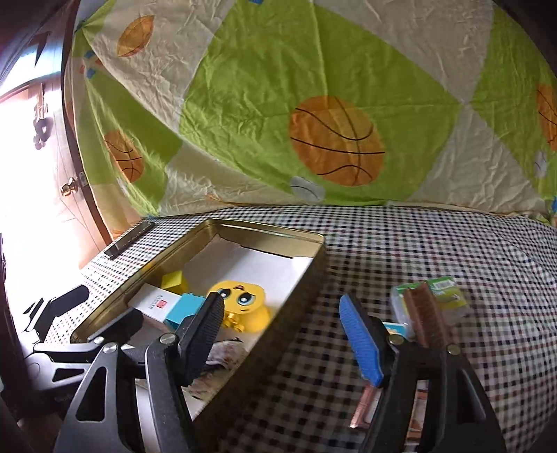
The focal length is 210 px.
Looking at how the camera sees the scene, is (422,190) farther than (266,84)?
Yes

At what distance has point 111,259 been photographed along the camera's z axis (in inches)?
14.89

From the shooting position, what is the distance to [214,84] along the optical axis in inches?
11.34

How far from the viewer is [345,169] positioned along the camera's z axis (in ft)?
1.080

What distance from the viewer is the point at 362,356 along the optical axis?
0.077 m

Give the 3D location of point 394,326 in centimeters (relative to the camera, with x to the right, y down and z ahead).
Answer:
(9.0, 6.8, 14.2)

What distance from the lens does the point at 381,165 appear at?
308mm

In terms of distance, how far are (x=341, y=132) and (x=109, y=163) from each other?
61.4 cm

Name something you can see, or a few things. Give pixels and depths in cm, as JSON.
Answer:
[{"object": "brown bar", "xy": [426, 317], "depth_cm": 13.3}, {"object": "copper-coloured stick", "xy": [364, 408], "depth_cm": 10.4}]

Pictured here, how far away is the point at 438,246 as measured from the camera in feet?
0.819

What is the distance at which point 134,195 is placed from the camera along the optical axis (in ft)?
1.577

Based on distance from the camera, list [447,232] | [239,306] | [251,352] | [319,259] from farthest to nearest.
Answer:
[447,232] → [319,259] → [239,306] → [251,352]

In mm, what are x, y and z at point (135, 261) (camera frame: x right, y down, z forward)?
(-289, 43, 353)

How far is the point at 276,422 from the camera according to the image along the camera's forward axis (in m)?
0.118

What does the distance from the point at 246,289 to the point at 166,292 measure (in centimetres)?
10.2

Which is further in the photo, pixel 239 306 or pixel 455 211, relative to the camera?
pixel 455 211

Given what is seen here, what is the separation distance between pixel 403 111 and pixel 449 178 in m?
0.144

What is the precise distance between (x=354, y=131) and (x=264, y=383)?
1.128 ft
